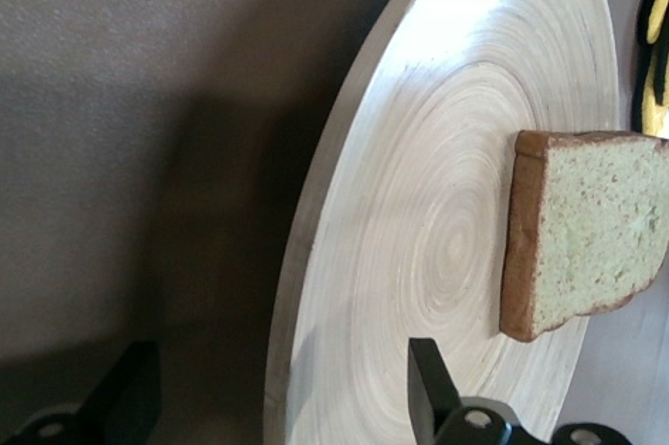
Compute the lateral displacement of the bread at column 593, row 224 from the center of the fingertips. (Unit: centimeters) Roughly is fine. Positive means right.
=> 17
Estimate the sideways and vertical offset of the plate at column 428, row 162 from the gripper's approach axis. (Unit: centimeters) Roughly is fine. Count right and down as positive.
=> 6, -5
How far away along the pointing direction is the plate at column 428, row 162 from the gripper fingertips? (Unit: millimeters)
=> 71
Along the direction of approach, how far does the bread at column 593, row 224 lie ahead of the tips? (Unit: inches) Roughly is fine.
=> 6
